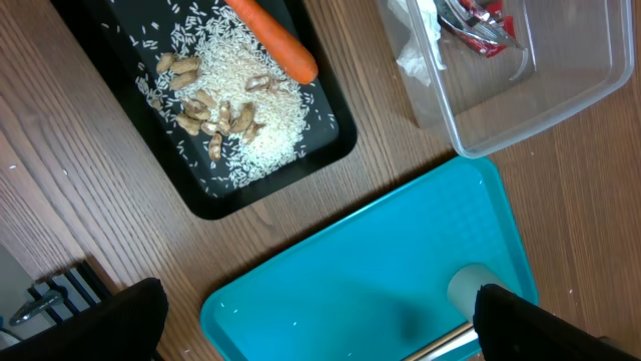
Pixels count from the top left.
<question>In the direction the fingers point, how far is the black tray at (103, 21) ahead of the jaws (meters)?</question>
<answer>0.258m along the approach axis.</answer>
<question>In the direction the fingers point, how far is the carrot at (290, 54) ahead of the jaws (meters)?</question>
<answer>0.260m along the approach axis.</answer>
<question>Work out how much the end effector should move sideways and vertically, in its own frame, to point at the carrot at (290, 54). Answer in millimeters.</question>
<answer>The gripper should go 29mm to the left and 44mm up.</answer>
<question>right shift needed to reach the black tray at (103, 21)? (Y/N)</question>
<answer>N.</answer>
